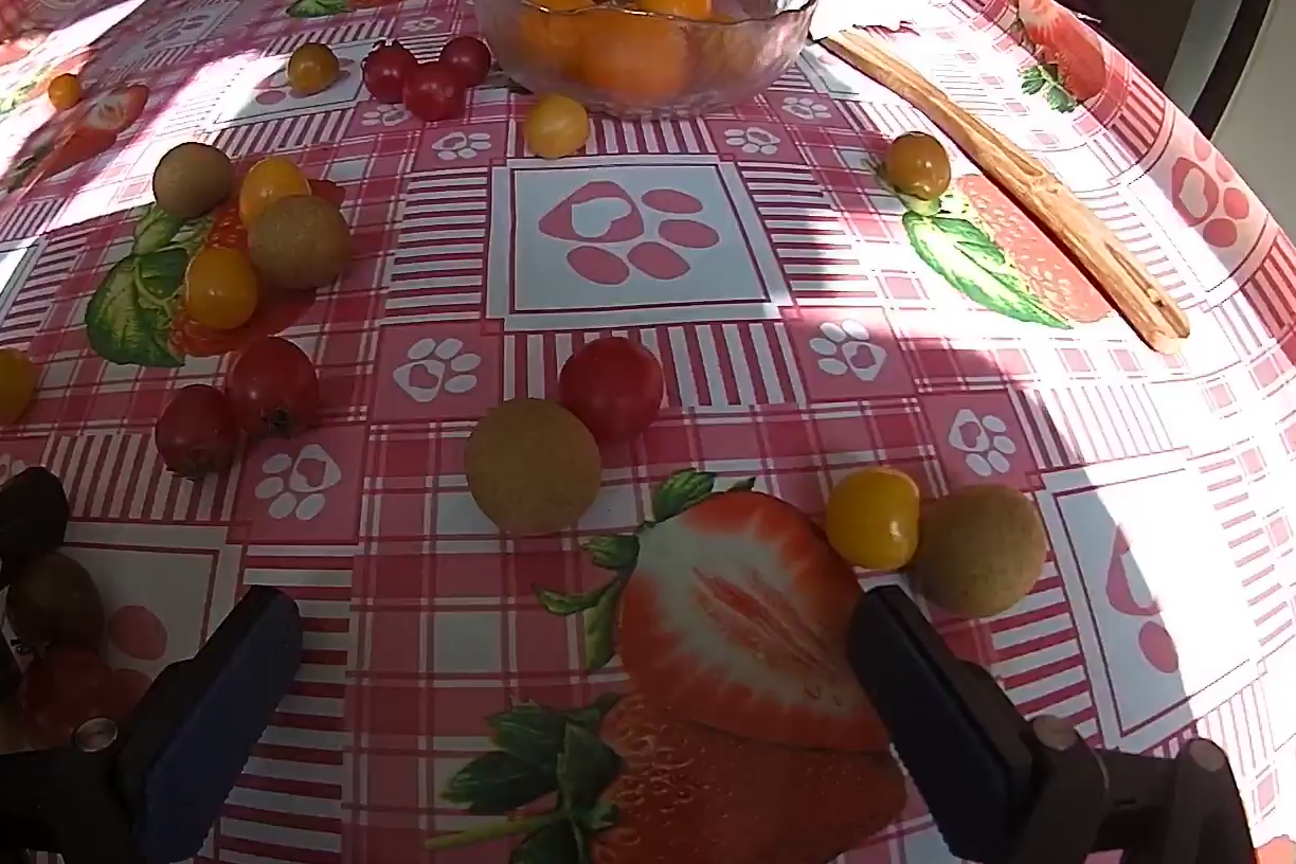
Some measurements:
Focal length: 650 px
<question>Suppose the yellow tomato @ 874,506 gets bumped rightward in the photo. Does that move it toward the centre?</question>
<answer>No</answer>
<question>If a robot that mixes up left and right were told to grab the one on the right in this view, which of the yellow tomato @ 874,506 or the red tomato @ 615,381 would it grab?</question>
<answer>The red tomato</answer>
